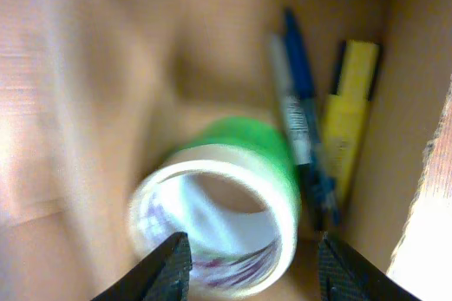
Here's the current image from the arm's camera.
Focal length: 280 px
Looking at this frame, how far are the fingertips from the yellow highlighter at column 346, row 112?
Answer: roughly 11.5 centimetres
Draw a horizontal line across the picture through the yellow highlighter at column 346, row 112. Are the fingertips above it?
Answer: No.
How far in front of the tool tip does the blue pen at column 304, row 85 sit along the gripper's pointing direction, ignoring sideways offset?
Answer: I'd say 11.0 centimetres.
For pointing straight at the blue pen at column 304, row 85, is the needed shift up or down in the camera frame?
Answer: Go up to aim at the blue pen at column 304, row 85.
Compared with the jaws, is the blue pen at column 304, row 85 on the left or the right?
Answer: The answer is right.
